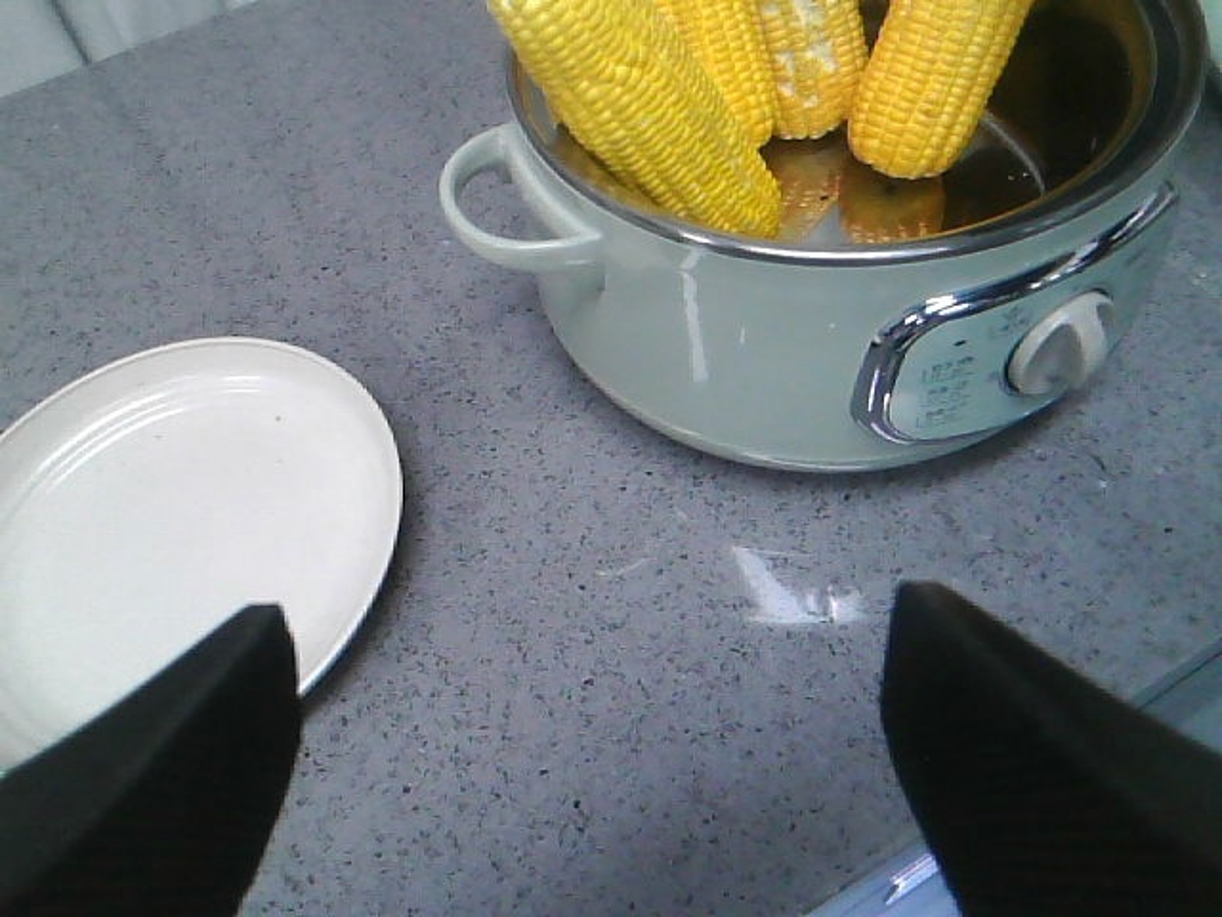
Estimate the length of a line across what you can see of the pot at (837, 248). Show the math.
Actual size ≈ 21.2 cm
Endpoints: (540, 281), (1173, 211)
Size in pixels = √((1173 - 540)² + (281 - 211)²) = 637 px
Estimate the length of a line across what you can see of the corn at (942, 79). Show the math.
Actual size ≈ 4.7 cm
Endpoints: (873, 51), (986, 98)
Size in pixels = √((986 - 873)² + (98 - 51)²) = 122 px
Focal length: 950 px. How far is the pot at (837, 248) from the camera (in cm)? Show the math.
Depth = focal length · actual size / size in pixels = 950 · 21.2 / 637 = 31.6 cm
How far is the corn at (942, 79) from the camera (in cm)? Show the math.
Depth = focal length · actual size / size in pixels = 950 · 4.7 / 122 = 36.6 cm
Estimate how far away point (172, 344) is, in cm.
43.4
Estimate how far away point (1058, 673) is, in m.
0.10
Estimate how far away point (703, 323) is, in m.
0.31
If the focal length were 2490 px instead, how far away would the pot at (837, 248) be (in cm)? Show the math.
Depth = focal length · actual size / size in pixels = 2490 · 21.2 / 637 = 82.9 cm
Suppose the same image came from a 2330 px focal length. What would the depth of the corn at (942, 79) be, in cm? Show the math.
Depth = focal length · actual size / size in pixels = 2330 · 4.7 / 122 = 89.8 cm
